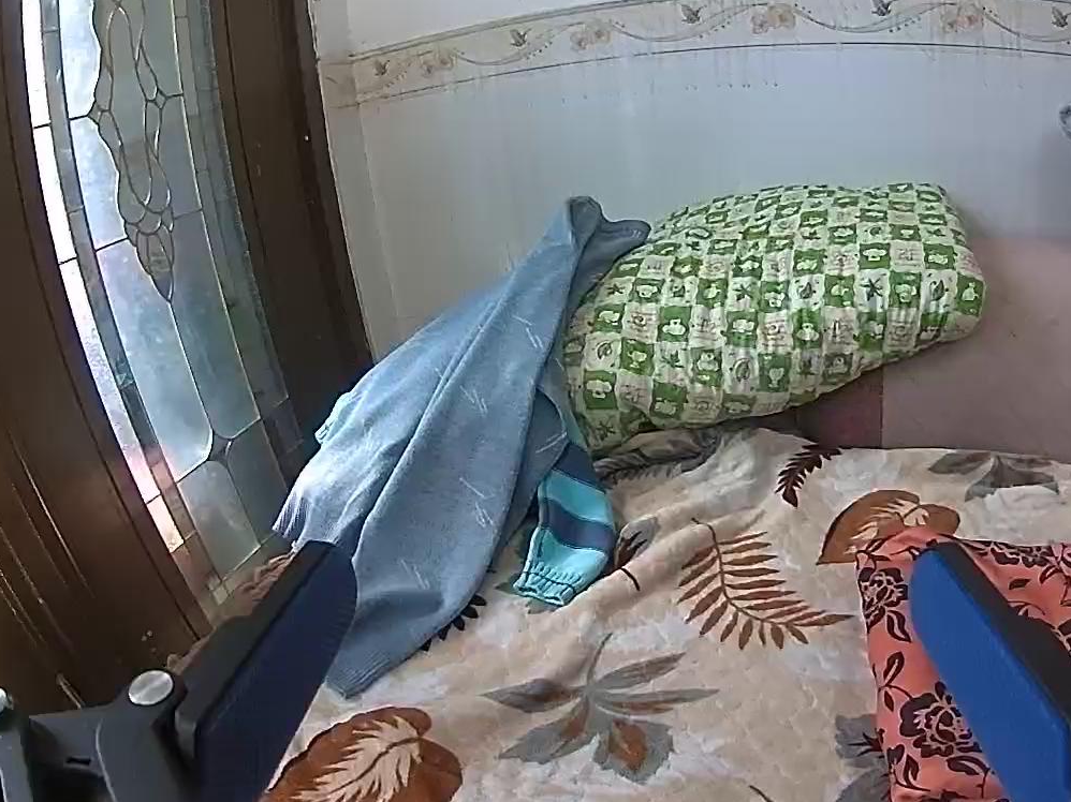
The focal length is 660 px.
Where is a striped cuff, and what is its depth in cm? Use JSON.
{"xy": [570, 532], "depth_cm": 64.4}
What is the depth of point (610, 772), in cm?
39.9
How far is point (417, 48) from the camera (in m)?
1.079
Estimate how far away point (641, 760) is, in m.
0.409
